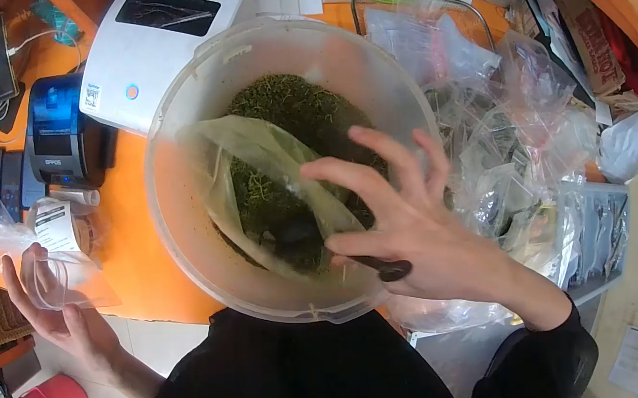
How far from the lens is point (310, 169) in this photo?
18.3 cm

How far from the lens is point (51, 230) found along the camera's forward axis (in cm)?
30.1

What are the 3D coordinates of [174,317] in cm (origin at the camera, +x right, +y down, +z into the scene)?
(-23.0, 19.8, 41.7)

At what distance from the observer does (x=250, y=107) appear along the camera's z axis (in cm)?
32.5

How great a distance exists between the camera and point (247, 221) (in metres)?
0.303

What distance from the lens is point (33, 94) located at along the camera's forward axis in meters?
0.271

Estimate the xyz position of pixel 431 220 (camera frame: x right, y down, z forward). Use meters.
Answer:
(0.073, 0.014, 0.183)

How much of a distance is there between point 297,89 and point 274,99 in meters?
0.029

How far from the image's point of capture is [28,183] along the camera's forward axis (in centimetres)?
35.0

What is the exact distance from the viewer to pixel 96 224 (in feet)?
1.274

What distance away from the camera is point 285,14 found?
0.440 meters

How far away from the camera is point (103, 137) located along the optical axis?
370 millimetres

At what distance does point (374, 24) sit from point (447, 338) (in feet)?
1.873

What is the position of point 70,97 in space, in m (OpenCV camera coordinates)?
(-0.347, -0.140, 0.291)
